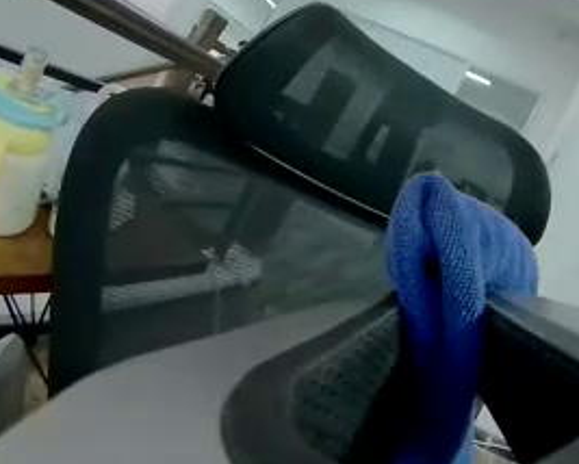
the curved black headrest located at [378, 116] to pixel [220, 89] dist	15 cm
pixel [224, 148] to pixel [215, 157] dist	1 cm
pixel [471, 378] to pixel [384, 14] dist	412 cm
